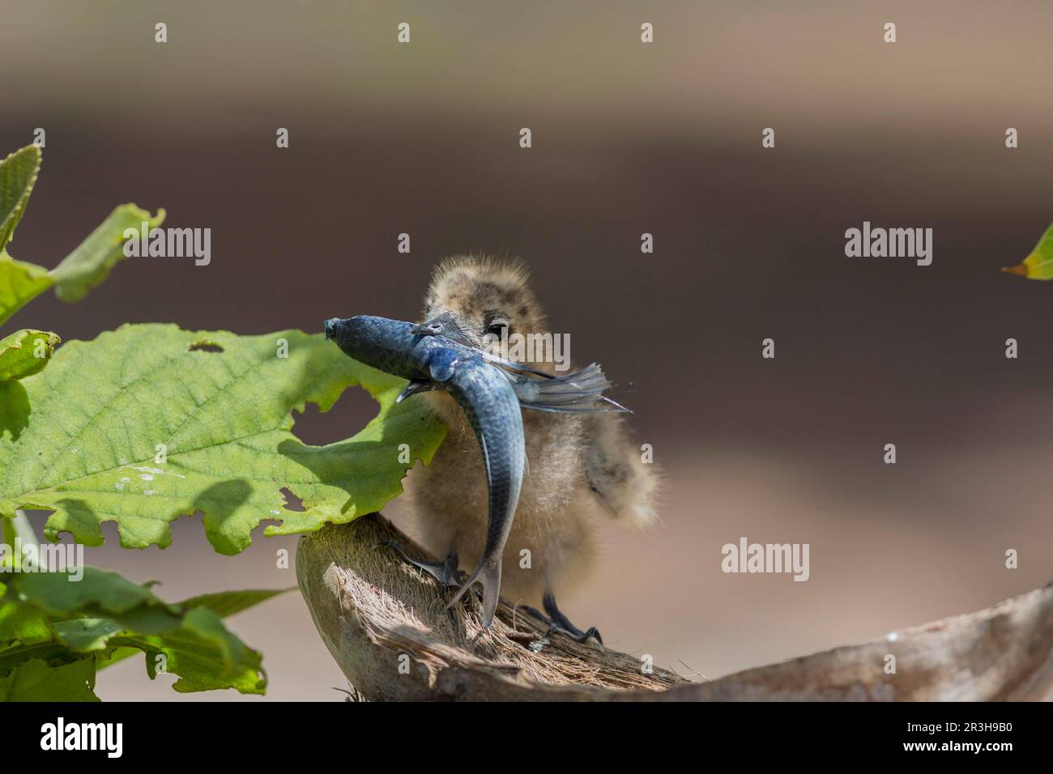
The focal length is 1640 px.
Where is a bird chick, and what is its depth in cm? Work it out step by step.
Pixel: (555, 455)
Endpoints: (466, 256), (577, 638)
Size in pixels = sqrt((577 - 466)^2 + (638 - 256)^2) = 398 px
Real size: about 12.5 cm
Depth = focal length * real size / size in pixels = 1640 * 12.5 / 398 = 51.5 cm
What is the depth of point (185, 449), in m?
0.393
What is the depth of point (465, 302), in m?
0.490
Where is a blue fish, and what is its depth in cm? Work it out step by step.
Pixel: (481, 408)
Endpoints: (385, 317), (522, 486)
Size in pixels = sqrt((522 - 385)^2 + (486 - 317)^2) = 218 px
Real size: about 5.7 cm
Depth = focal length * real size / size in pixels = 1640 * 5.7 / 218 = 42.9 cm
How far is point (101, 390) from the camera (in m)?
0.402
